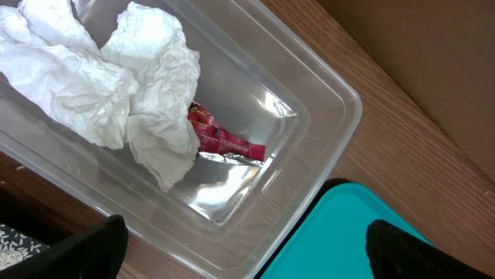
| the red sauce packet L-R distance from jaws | Left 2.7 cm |
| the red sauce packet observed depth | 25.6 cm |
